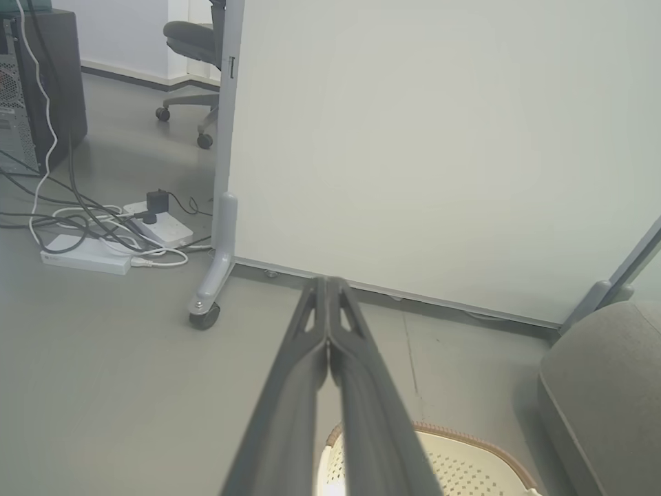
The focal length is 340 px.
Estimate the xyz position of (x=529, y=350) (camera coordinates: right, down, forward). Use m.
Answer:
(0.559, 0.287, 0.908)

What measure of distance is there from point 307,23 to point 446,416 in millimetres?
785

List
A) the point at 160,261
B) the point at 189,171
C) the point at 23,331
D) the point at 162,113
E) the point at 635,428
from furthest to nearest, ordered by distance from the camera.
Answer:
the point at 162,113 → the point at 189,171 → the point at 160,261 → the point at 23,331 → the point at 635,428

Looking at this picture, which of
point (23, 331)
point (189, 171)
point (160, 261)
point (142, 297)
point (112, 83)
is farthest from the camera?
point (112, 83)

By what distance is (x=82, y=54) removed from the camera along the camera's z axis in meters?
2.40

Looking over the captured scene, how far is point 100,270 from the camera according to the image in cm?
79.8

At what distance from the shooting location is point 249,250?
0.82 meters

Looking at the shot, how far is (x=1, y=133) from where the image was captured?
99.9 cm

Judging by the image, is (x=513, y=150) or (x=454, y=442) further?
(x=513, y=150)

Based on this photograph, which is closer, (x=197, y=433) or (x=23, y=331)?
(x=197, y=433)

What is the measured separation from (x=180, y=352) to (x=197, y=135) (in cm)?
147.7

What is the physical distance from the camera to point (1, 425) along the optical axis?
47.3 cm

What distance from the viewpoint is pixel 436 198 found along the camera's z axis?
2.395ft

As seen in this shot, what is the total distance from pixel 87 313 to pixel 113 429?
11.24 inches

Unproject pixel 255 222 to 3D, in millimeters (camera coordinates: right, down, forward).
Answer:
(-172, -58, 783)

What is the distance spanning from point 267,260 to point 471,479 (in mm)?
606

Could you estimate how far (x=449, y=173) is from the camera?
701 mm

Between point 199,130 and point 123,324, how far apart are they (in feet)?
4.75

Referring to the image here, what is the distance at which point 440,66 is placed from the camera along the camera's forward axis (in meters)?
0.60

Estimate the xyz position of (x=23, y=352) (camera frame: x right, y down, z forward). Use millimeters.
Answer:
(-557, 188, 579)

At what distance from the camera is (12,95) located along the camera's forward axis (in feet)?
3.11

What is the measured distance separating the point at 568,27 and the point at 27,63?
1340 millimetres

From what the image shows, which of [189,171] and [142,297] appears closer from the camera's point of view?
[142,297]
